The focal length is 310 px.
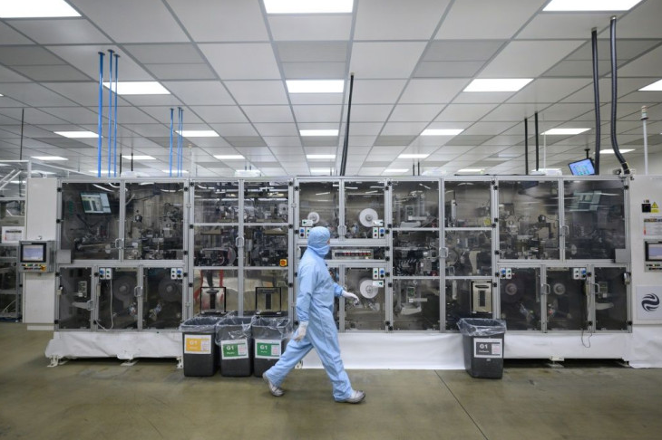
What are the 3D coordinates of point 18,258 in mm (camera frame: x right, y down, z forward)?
(-3287, 405, 3223)

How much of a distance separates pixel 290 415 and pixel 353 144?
15.3 feet

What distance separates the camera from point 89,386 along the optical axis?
2.65m

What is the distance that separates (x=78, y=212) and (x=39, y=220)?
45cm

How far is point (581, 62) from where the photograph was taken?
3024mm

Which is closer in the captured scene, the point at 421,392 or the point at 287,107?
the point at 421,392

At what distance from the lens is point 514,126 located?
4858mm

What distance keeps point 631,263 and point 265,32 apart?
13.4ft

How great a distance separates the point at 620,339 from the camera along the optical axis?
3038mm

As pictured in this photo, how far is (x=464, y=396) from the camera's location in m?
2.52

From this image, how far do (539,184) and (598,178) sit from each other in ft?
1.75

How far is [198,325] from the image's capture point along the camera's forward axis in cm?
288

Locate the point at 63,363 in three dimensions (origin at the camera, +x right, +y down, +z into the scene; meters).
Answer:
(-2.68, 1.43, 3.06)

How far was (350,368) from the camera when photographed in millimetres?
3009

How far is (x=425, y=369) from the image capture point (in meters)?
2.99

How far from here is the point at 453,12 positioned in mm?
2333

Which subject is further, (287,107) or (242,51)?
(287,107)

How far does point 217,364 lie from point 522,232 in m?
3.37

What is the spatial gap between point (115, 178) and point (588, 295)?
4.89 meters

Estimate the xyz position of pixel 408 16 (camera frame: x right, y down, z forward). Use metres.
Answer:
(0.60, -1.58, 2.38)

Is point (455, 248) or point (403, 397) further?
point (455, 248)
